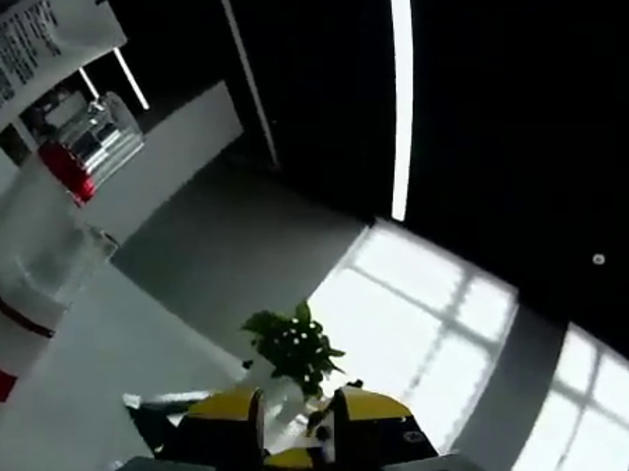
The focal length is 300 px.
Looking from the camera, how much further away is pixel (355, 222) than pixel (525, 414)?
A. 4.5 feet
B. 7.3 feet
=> A
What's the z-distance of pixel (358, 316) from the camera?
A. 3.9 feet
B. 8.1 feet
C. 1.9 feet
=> B
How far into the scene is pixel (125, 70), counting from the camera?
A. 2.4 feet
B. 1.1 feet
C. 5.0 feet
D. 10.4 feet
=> D
